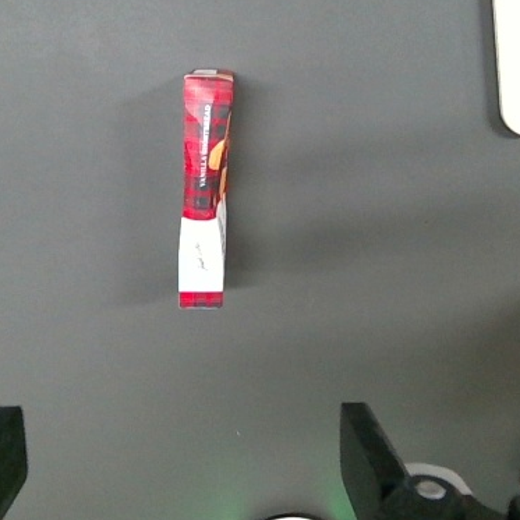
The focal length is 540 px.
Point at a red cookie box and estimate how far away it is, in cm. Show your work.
Position in the image: (205, 190)
Endpoints: (184, 188), (226, 189)
Span in the image = sqrt((226 - 184)**2 + (189 - 188)**2) = 42 px
Actual span ~ 3.9 cm
Depth = focal length * actual span / span in the image = 540 * 3.9 / 42 = 50.1 cm
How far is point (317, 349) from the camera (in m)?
0.634
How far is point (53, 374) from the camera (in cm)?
63.7
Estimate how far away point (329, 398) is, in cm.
65.6
